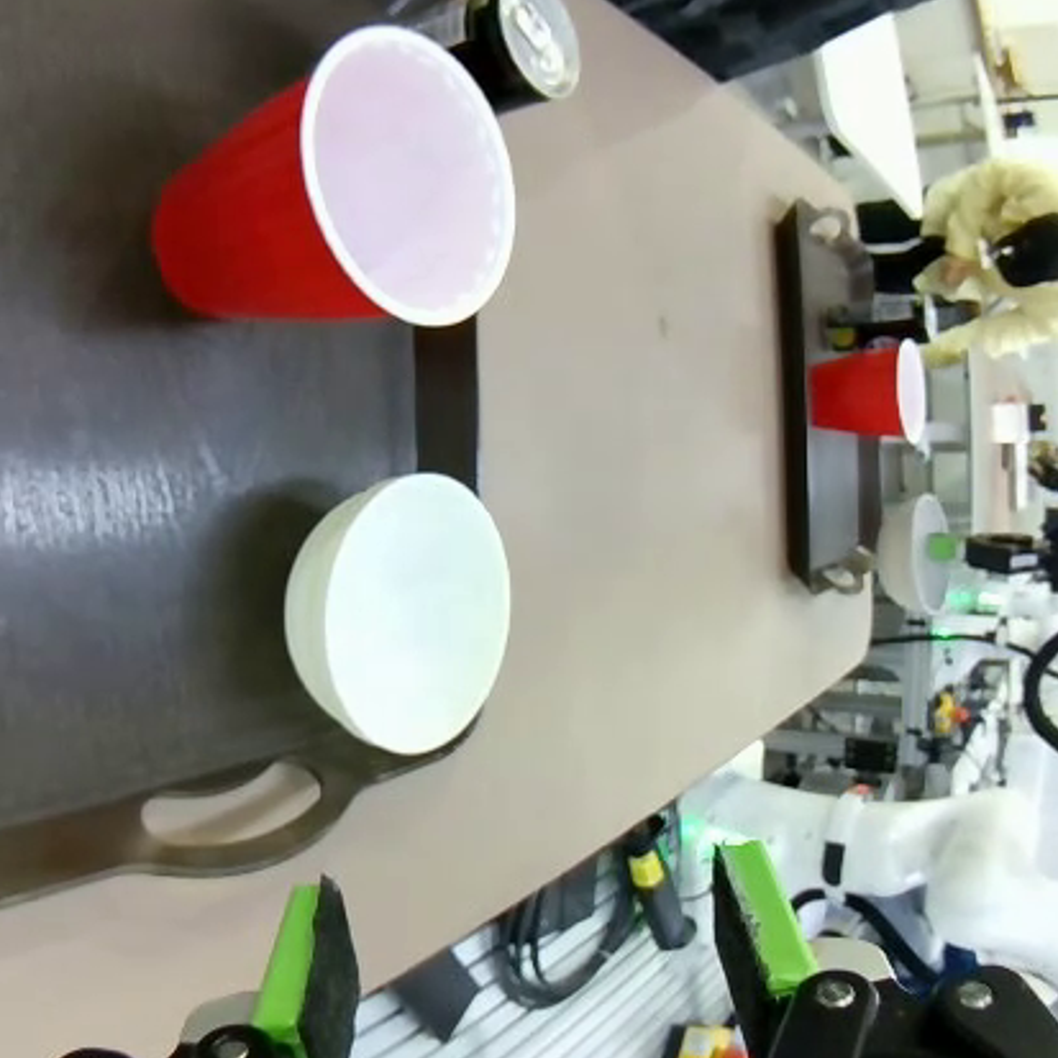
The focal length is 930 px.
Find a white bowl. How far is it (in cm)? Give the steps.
Pixel: (400, 613)
Edge pixels: (397, 477), (397, 754)
Span in the image = 754 − 477 = 277 px
True span ≈ 11.2 cm
Depth = focal length × true span ÷ span in the image = 930 × 11.2 ÷ 277 = 37.6 cm
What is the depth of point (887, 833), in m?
0.95
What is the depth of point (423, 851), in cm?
49.0
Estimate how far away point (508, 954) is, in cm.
83.6
